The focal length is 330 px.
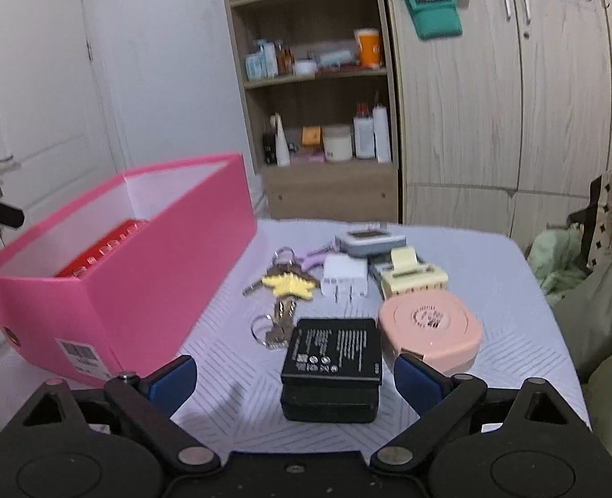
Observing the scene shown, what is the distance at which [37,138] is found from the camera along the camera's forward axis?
1014 mm

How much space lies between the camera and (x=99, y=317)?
6.91 inches

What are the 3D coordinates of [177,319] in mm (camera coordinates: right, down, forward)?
(-107, 57, 261)

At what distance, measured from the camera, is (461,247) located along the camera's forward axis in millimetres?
374

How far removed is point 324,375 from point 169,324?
13.3 cm

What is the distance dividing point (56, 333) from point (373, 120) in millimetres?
1068

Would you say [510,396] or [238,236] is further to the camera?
[238,236]

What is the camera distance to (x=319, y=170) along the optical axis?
43.37 inches

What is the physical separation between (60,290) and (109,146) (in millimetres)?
1657

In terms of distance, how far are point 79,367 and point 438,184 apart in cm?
103.6

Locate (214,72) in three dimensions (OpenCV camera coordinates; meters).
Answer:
(-0.400, -0.805, 1.326)

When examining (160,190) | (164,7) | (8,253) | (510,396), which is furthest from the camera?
(164,7)

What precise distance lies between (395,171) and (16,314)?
3.415 ft

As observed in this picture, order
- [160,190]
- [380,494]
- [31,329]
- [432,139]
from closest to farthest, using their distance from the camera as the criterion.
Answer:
[380,494]
[31,329]
[160,190]
[432,139]

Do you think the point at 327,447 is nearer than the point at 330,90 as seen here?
Yes

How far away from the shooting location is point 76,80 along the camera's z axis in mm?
1182

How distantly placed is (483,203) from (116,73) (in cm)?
176.9

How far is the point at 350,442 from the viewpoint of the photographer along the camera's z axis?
17.8 cm

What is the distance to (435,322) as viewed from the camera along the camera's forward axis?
226mm

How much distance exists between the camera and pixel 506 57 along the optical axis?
0.743 meters

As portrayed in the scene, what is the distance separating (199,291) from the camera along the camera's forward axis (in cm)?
30.0

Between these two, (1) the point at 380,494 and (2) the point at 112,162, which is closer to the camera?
(1) the point at 380,494

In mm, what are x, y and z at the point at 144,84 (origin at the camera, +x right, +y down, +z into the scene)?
(-786, -843, 1395)
